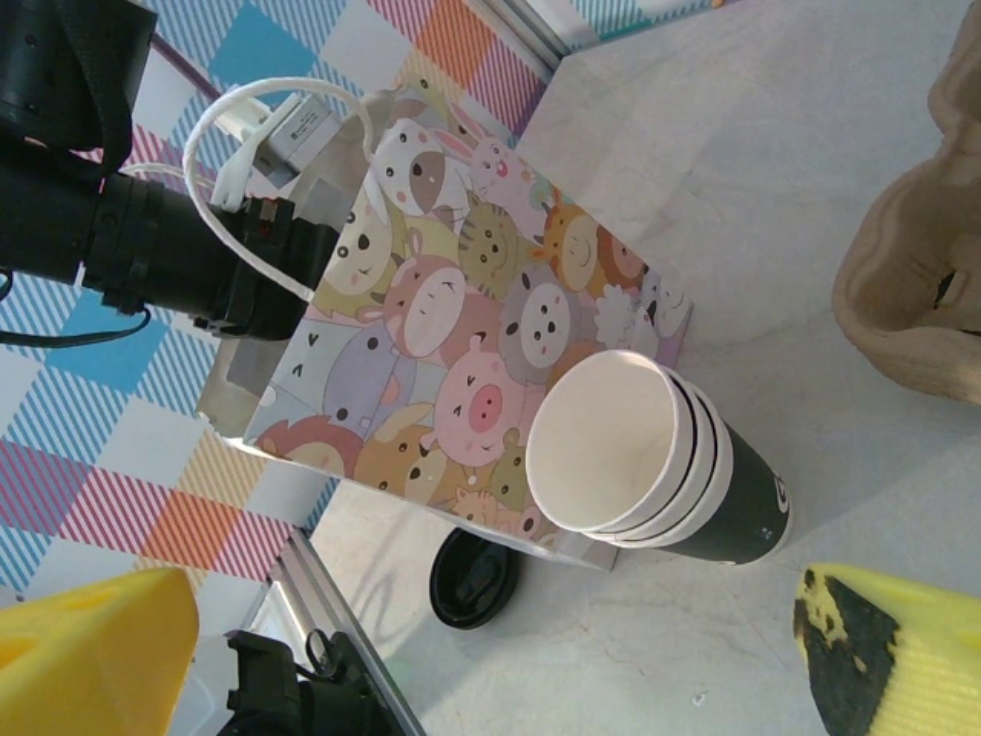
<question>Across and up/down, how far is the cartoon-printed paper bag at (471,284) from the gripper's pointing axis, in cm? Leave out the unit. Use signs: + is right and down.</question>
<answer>[-0.9, 3.1]</answer>
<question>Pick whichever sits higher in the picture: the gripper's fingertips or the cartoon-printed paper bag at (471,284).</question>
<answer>The cartoon-printed paper bag at (471,284).</answer>
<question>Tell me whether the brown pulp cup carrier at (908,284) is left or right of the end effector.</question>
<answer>right</answer>
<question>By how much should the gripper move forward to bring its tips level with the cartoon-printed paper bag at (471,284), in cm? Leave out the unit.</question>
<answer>24.8</answer>
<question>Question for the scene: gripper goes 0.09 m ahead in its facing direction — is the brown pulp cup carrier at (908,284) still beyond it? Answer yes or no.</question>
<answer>Yes.</answer>
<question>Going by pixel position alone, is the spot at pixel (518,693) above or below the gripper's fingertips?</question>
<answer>Below.</answer>
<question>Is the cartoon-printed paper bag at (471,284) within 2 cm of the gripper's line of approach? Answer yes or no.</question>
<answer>No.</answer>
